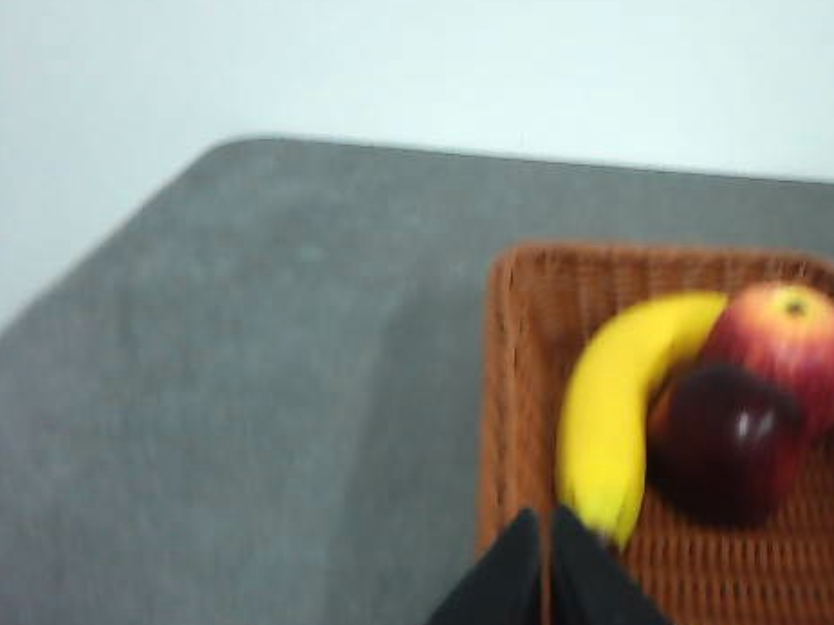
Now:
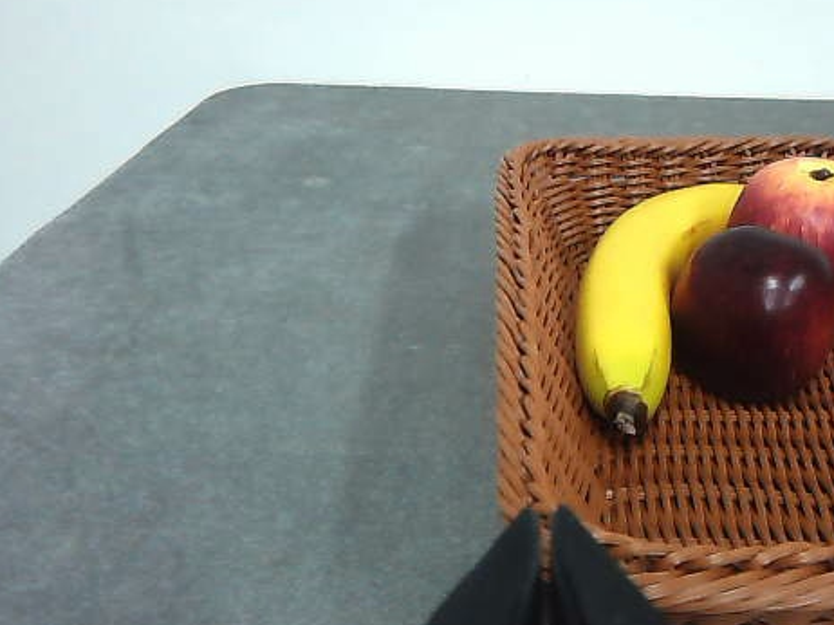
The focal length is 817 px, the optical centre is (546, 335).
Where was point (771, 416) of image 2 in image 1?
[738, 541]
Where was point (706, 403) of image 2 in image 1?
[677, 525]
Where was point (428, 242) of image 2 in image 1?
[418, 327]
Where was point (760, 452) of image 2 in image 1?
[726, 580]
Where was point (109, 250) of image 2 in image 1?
[105, 323]
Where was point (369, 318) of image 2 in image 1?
[356, 411]
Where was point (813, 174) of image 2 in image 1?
[786, 309]
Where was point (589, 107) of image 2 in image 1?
[580, 179]
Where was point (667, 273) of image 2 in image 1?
[645, 394]
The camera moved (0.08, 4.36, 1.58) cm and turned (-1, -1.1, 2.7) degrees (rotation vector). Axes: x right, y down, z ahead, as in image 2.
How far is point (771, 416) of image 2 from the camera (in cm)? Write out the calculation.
Match in image 1: (738, 541)
Lens distortion: small
Without the rotation = (738, 541) rotated by (1, 1.1, -2.7) degrees = (763, 517)
Shift in y = 517 - 416 = 101 px
Pixels from centre = 517 - 335 = 182 px
Depth = (focal length * move down - pixels from centre * move ahead) / shift = (817 * 4.36 - 182 * 1.58) / 101 = (3562.12 - 287.56) / 101 = 3274.56 / 101 = 32.4 cm
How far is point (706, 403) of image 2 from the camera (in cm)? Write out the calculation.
Match in image 1: (677, 525)
Lens distortion: small
Without the rotation = (677, 525) rotated by (1, 1.1, -2.7) degrees = (701, 504)
Shift in y = 504 - 403 = 101 px
Pixels from centre = 504 - 335 = 169 px
Depth = (focal length * move down - pixels from centre * move ahead) / shift = (817 * 4.36 - 169 * 1.58) / 101 = (3562.12 - 267.02) / 101 = 3295.1 / 101 = 32.6 cm
